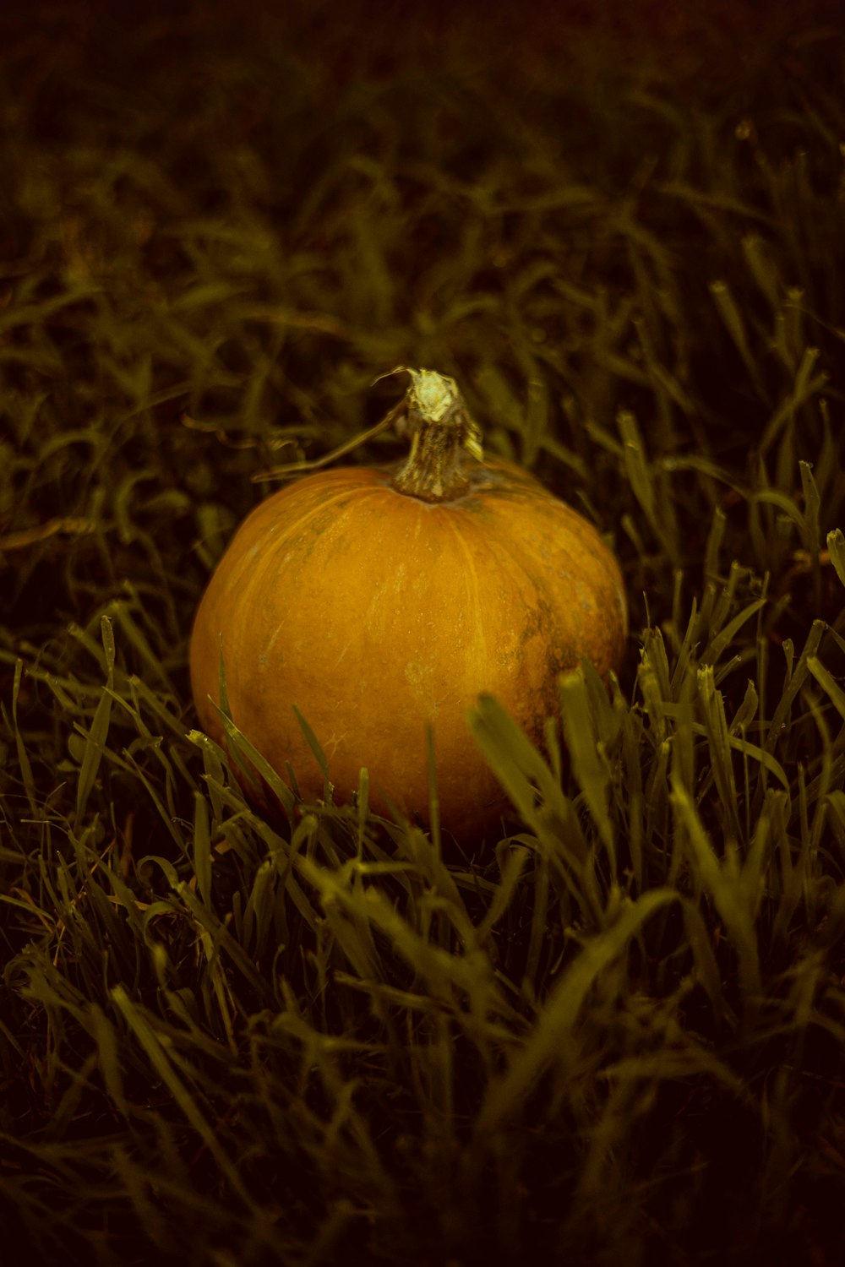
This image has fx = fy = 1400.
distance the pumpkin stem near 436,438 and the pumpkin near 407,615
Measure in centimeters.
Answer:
8.5
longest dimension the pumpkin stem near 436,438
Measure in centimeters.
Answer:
5.4
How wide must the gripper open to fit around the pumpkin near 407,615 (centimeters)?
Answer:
16.4
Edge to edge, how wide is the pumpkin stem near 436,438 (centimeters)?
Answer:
3.3
